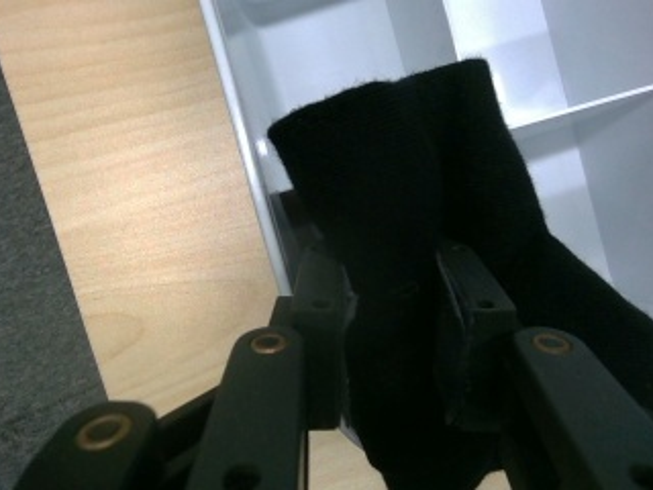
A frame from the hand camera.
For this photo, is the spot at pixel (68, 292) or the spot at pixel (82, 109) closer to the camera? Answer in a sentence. The spot at pixel (82, 109) is nearer.
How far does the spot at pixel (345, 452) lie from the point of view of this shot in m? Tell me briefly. About 0.186 metres.
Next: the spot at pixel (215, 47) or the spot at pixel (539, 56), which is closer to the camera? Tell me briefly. The spot at pixel (215, 47), it seems.
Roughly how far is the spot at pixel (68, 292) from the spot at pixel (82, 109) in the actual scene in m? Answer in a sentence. It comes to 0.734 metres.
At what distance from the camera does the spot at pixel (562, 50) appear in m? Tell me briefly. Around 0.171 metres.
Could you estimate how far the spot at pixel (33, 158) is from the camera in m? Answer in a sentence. It's 0.177 metres away.
